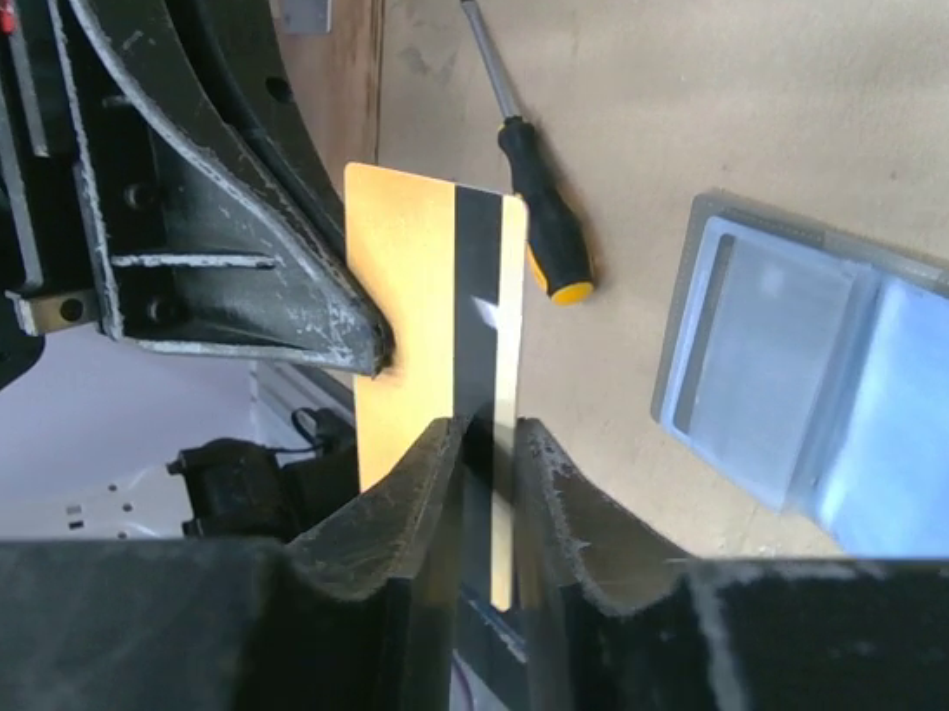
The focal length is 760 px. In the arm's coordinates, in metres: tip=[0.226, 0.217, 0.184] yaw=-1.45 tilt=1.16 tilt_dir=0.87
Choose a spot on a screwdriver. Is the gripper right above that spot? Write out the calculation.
Screwdriver: at (561, 260)
Spot straight below the gripper: (496, 436)
Offset right in the picture: about -0.157 m (measured parallel to the ground, though from here the point appears right of the landing spot)
Offset up in the picture: about 0.030 m
Picture right, in the arm's axes = (cos(yaw), sin(yaw)) = (cos(-1.45), sin(-1.45)) = (0.121, -0.993)
Picture up, in the arm's axes = (-sin(yaw), cos(yaw)) = (0.993, 0.121)
Move = offset right * picture right + offset up * picture up = -0.157 * (0.121, -0.993) + 0.030 * (0.993, 0.121) = (0.011, 0.160) m
Target = tip + move = (0.226, 0.217) + (0.011, 0.160) = (0.237, 0.377) m
Length of the move = sqrt(0.011^2 + 0.160^2) = 0.160 m
Lined up (within 0.02 m)? 0.160 >= 0.02, so no
